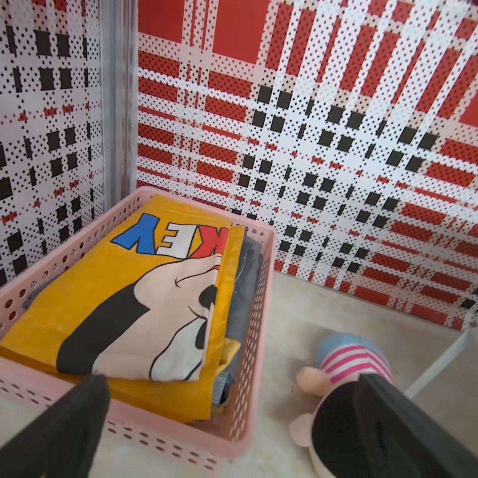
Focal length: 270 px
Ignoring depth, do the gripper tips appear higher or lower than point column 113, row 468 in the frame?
The gripper tips are higher in the frame.
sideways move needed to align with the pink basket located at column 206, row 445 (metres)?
Looks like 0.017 metres to the left.
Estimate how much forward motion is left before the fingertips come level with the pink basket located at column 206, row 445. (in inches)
1.8 inches forward.
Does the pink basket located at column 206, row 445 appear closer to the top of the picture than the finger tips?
No.
